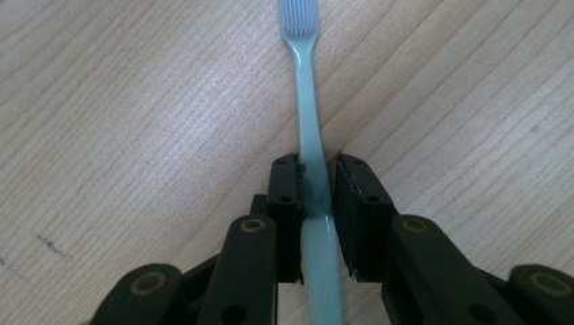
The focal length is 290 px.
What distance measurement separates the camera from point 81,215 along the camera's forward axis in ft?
0.375

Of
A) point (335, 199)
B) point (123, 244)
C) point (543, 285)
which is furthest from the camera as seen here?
point (123, 244)

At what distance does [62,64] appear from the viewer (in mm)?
101

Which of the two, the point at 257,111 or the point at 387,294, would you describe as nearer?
the point at 387,294

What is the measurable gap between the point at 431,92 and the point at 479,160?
0.102 feet

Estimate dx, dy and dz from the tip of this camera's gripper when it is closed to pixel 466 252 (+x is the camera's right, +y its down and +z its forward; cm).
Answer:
(6.0, 2.9, 0.1)

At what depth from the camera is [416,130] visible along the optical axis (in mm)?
103

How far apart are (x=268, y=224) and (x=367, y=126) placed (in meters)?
0.054

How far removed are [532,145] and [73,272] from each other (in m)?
0.184

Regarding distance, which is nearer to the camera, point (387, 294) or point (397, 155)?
point (387, 294)

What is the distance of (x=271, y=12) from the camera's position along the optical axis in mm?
96

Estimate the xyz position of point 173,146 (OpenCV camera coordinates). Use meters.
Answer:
(-0.041, -0.005, 0.107)

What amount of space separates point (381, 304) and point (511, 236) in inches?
2.22

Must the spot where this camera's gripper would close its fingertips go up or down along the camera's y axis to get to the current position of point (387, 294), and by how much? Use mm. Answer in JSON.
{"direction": "down", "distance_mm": 26}

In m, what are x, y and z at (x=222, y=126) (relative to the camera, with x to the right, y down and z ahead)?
(-0.022, -0.013, 0.105)

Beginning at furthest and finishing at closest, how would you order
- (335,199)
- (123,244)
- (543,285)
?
(123,244) > (335,199) > (543,285)

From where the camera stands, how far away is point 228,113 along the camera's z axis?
0.340 feet

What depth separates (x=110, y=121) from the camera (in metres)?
0.105

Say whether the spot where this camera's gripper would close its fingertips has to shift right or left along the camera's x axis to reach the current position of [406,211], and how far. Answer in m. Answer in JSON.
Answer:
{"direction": "right", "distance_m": 0.035}

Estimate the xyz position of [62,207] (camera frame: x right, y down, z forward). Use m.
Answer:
(-0.087, 0.018, 0.114)

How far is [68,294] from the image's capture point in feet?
0.403

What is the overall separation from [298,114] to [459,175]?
0.063 m

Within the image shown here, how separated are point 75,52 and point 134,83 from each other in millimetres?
22

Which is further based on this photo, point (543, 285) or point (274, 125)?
point (274, 125)

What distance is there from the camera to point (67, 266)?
0.120m

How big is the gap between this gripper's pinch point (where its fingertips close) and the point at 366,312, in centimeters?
5.9

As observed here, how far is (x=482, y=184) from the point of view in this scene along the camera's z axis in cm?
10.7
